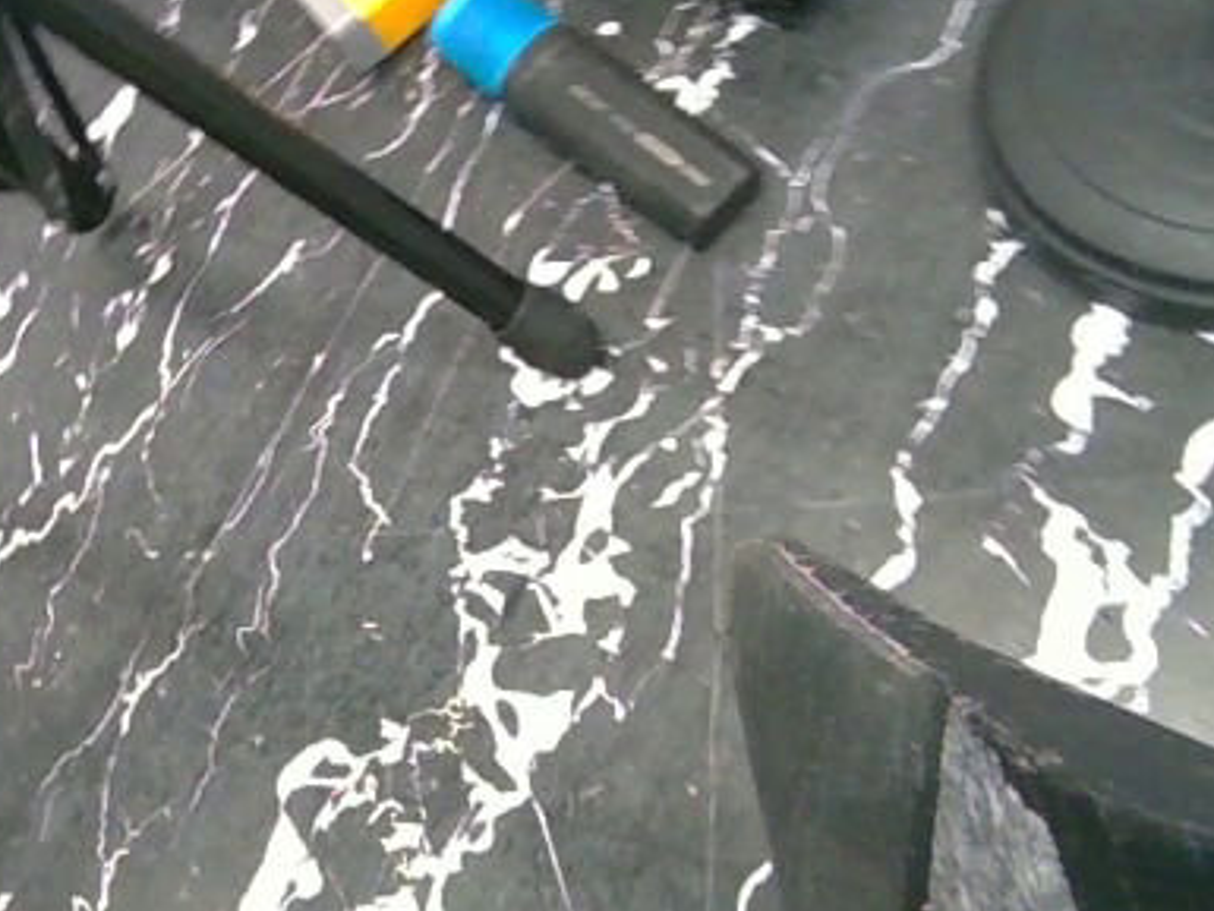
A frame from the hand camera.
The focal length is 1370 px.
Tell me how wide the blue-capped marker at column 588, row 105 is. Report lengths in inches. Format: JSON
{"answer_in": 1.0}
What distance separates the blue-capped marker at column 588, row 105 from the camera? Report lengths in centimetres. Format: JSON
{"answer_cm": 34.3}
